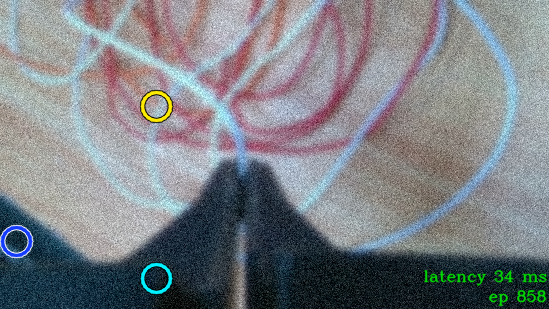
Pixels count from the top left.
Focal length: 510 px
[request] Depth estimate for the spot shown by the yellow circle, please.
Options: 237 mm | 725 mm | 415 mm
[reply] 237 mm
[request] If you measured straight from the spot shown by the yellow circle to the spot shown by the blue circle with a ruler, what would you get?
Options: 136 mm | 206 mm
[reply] 136 mm
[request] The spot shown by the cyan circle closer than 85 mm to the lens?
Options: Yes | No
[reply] Yes
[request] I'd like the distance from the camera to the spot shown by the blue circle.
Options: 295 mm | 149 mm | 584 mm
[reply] 295 mm
